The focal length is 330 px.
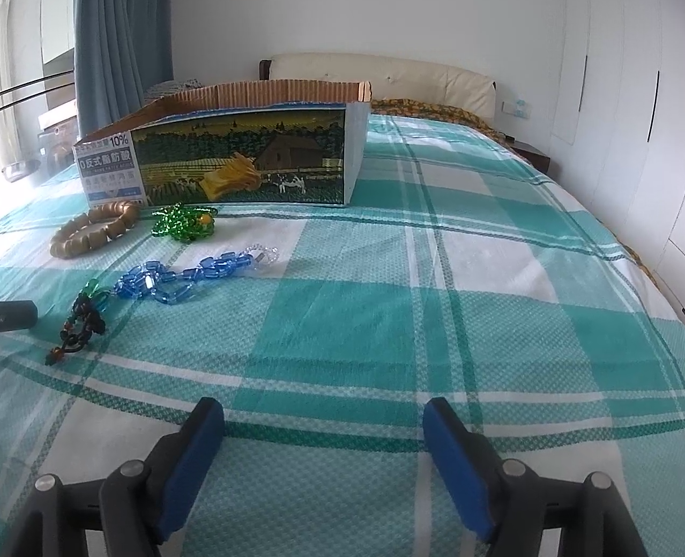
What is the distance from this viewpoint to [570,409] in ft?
0.382

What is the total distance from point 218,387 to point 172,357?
0.031m

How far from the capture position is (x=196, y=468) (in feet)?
0.246

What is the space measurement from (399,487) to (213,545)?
0.214 ft

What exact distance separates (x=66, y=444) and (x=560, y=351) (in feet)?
0.794

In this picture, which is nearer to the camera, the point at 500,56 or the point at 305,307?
the point at 305,307

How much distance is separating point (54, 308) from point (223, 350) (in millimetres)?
137

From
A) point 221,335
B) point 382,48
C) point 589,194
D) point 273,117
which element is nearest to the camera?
point 221,335

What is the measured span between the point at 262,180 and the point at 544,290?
8.79 inches

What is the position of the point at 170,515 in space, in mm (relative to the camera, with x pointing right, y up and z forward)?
(-40, -54, 54)

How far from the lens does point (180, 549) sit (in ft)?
0.223

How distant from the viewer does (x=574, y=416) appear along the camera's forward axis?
0.113 metres

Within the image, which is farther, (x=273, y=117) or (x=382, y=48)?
(x=382, y=48)

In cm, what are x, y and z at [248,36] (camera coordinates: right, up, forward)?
(-66.8, 189.3, 196.4)

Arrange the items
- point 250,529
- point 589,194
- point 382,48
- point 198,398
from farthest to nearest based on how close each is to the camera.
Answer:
1. point 382,48
2. point 589,194
3. point 198,398
4. point 250,529

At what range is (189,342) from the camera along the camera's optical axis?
0.466 feet

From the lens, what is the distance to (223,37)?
195.7 centimetres

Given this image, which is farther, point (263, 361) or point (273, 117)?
point (273, 117)

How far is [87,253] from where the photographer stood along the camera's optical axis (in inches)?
8.26

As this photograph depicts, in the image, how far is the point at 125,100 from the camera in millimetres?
1410

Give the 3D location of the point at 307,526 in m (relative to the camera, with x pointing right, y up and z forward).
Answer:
(-0.010, -0.077, 0.082)

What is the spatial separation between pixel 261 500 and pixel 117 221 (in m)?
0.245

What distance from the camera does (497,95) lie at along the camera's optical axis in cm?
214.4
